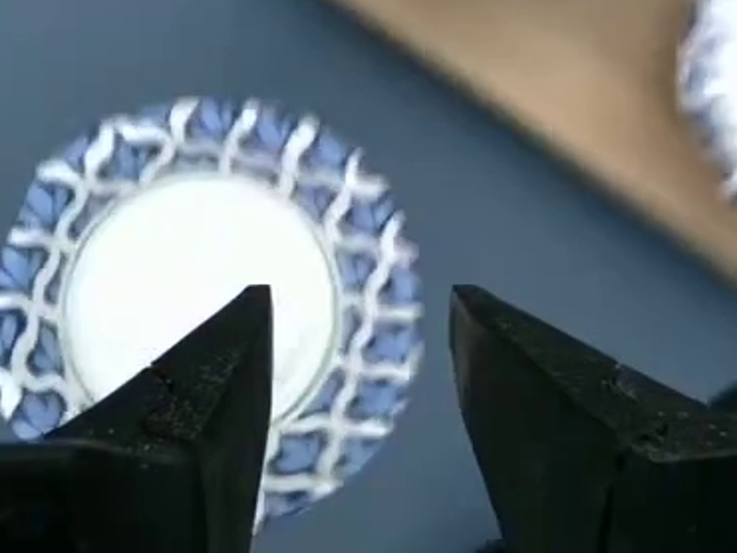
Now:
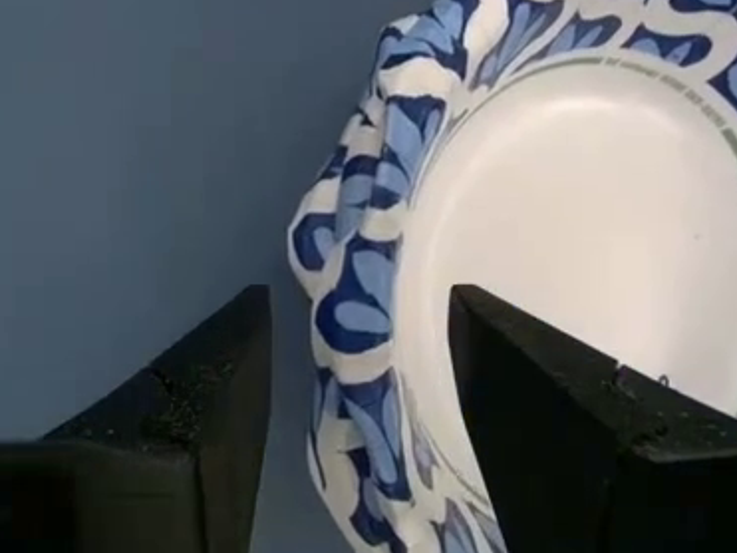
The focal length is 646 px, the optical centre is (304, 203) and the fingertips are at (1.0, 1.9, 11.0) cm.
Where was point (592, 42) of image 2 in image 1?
[209, 166]
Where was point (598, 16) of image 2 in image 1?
[196, 152]
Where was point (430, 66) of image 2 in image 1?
[63, 169]
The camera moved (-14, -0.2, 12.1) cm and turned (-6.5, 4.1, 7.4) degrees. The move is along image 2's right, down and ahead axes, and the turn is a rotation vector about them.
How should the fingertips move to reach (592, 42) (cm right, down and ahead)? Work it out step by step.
Same point in image 1: (209, 166)
Lens distortion: small
Without the rotation = (209, 166) rotated by (6.5, -4.1, -7.4) degrees = (151, 107)
Parallax in x = 151 − 592 = -441 px
Pixels from centre = 151 − 304 = -153 px
Depth = (focal length × move right − pixels from centre × move ahead) / parallax = (646 × (-14) − (-153) × 12.1) / (-441) = (-9044 − (-1851.3)) / (-441) = -7192.7 / (-441) = 16.3 cm
Right of the camera = (x − centre x) × depth / focal length = (592 − 304) × 16.3 / 646 = 7.3 cm
Down from the camera = (y − centre y) × depth / focal length = (42 − 203) × 16.3 / 646 = -4.1 cm
Offset = (right, down, depth) − fingertips = (7.3, -4.1, 16.3) − (1.0, 1.9, 11.0) = (6.3, -6.0, 5.3) cm
Would the fingertips close on that exact spot? no
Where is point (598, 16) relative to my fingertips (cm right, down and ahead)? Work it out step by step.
Same point in image 1: (196, 152)
Lens distortion: small
Without the rotation = (196, 152) rotated by (6.5, -4.1, -7.4) degrees = (135, 94)
Parallax in x = 135 − 598 = -463 px
Pixels from centre = 135 − 304 = -169 px
Depth = (focal length × move right − pixels from centre × move ahead) / parallax = (646 × (-14) − (-169) × 12.1) / (-463) = (-9044 − (-2044.9)) / (-463) = -6999.1 / (-463) = 15.1 cm
Right of the camera = (x − centre x) × depth / focal length = (598 − 304) × 15.1 / 646 = 6.9 cm
Down from the camera = (y − centre y) × depth / focal length = (16 − 203) × 15.1 / 646 = -4.4 cm
Offset = (right, down, depth) − fingertips = (6.9, -4.4, 15.1) − (1.0, 1.9, 11.0) = (5.9, -6.3, 4.1) cm
Would the fingertips close on that exact spot? no
